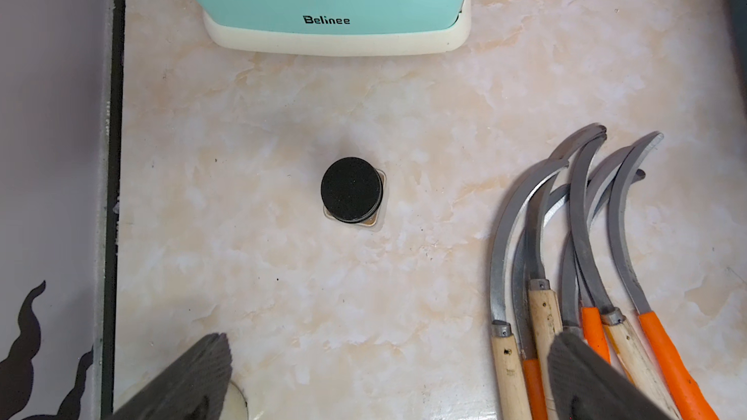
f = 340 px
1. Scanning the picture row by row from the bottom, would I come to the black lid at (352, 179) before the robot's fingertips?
no
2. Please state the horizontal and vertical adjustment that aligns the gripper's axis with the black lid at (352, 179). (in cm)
left 2.2 cm, then down 2.9 cm
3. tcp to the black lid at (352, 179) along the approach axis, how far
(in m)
approx. 0.142 m
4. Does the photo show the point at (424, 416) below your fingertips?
yes
